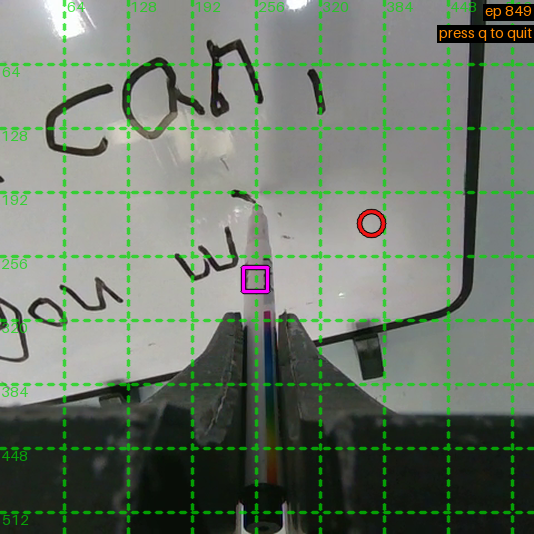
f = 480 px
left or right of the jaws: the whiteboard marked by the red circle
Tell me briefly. Confirmed: right.
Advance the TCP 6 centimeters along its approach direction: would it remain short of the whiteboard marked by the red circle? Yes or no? Yes
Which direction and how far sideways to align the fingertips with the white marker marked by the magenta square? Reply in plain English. Roughly 0.3 centimeters to the left for the white marker marked by the magenta square.
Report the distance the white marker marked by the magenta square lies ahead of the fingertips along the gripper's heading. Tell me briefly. The white marker marked by the magenta square: 1.3 centimeters.
